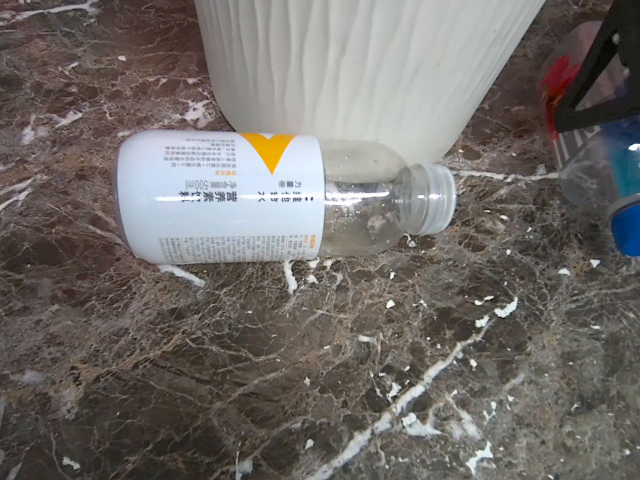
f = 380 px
How long is the white-labelled bottle at (218, 197), measured along its longest visible side?
A) 185 millimetres
B) 117 millimetres
Answer: A
How far does the yellow-marked label at (270, 147) lie from the point of view of this shot?
A) 195 millimetres
B) 125 millimetres
Answer: A
how far away is the white-labelled bottle at (218, 197) from the camera in this shot
A) 192 millimetres
B) 290 millimetres
Answer: A
